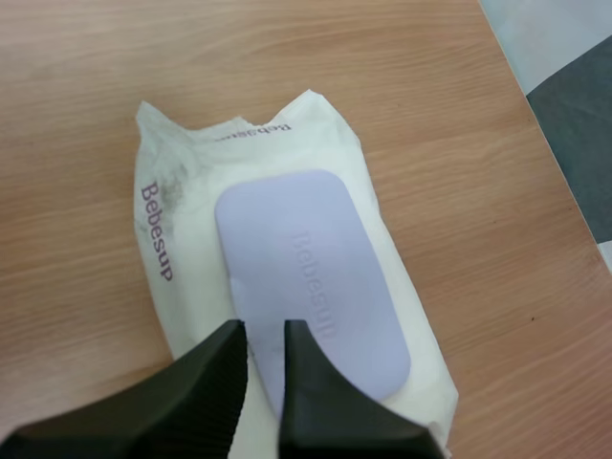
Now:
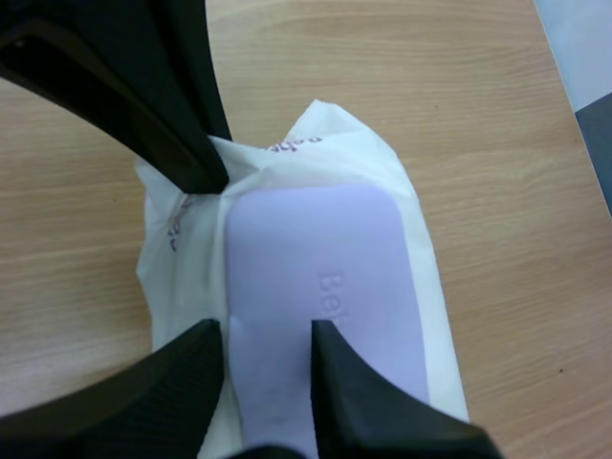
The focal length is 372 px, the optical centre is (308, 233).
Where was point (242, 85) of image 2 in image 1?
[230, 105]
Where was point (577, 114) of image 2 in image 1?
[528, 96]
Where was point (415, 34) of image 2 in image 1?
[374, 45]
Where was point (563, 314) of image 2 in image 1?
[530, 270]
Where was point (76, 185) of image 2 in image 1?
[104, 200]
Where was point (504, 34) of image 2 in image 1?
[454, 35]
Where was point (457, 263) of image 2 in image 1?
[430, 235]
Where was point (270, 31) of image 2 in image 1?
[248, 57]
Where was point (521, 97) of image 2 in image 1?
[475, 87]
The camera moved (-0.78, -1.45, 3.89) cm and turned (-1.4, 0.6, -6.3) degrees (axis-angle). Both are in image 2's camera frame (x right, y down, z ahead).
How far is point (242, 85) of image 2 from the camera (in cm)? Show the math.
In image 1: (230, 105)
Lens distortion: small
Without the rotation = (230, 105) rotated by (1.4, -0.6, 6.3) degrees = (240, 86)
Parallax in x = 240 − 242 = -2 px, too small to triangulate
Depth by eye ≈ 21.8 cm
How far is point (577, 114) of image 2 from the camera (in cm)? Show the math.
In image 1: (528, 96)
Lens distortion: small
Without the rotation = (528, 96) rotated by (1.4, -0.6, 6.3) degrees = (539, 111)
Parallax in x = 539 − 577 = -38 px
Pixels from centre = 539 − 308 = 231 px
Depth = (focal length × move right − pixels from centre × move ahead) / parallax = (372 × (-0.78) − 231 × 3.89) / (-38) = (-290.16 − 898.59) / (-38) = -1188.75 / (-38) = 31.3 cm
